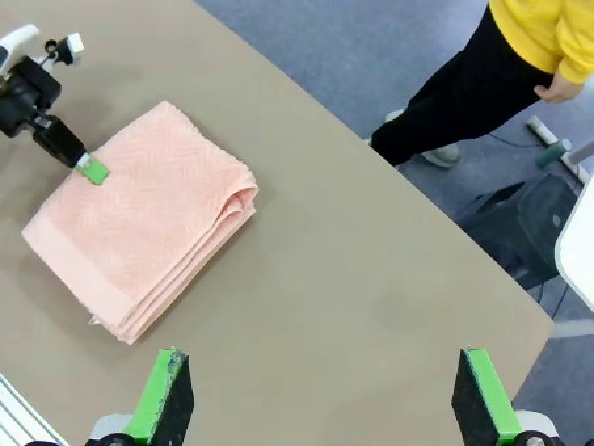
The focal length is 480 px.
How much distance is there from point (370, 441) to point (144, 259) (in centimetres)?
38.1

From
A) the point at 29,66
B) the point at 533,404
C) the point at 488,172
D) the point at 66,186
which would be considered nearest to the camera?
the point at 29,66

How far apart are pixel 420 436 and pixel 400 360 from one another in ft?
0.377

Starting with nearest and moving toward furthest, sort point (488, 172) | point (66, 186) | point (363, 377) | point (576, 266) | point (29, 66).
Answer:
1. point (29, 66)
2. point (66, 186)
3. point (363, 377)
4. point (576, 266)
5. point (488, 172)

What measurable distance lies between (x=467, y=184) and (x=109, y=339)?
1520 millimetres

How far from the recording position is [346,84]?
1751 mm

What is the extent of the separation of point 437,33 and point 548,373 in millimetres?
1494

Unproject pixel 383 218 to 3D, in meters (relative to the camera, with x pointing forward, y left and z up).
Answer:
(0.679, -0.125, 0.007)

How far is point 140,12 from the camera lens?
2.298 ft

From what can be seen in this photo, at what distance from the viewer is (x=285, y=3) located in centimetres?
181.4

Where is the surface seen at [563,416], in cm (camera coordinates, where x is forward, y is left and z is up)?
(157.6, -106.1, -76.4)

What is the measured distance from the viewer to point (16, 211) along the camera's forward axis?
58.6 cm

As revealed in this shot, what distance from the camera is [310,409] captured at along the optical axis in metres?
0.591

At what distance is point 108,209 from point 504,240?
116.1cm

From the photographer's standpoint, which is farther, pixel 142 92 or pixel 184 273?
pixel 142 92

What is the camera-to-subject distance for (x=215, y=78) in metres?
0.691

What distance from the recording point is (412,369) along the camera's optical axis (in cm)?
62.8

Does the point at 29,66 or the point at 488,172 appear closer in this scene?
the point at 29,66

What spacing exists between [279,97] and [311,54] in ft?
3.810

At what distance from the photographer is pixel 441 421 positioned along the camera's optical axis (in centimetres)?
61.5

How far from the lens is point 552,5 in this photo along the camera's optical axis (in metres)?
0.694

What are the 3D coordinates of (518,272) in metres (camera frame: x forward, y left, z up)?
(1.368, -0.691, -0.150)
